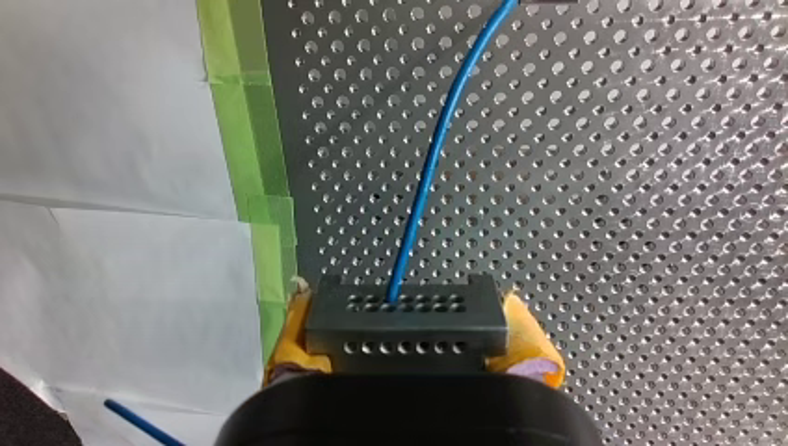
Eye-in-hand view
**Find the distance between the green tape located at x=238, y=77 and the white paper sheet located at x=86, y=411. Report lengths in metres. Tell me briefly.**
Looks like 0.472 m.

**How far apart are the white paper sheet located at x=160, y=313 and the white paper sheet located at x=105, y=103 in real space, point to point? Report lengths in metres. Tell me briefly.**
roughly 0.211 m

